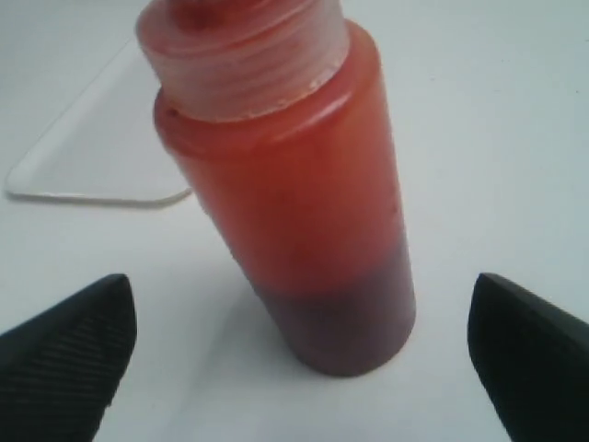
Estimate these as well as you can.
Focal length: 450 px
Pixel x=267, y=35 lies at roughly 4.1 inches from the camera.
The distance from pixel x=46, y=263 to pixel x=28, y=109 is 10.1 inches.
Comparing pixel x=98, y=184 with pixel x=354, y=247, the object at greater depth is pixel x=98, y=184.
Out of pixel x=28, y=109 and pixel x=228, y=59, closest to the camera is pixel x=228, y=59.
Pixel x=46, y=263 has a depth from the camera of 12.7 inches.
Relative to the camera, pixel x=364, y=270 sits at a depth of 6.4 inches.
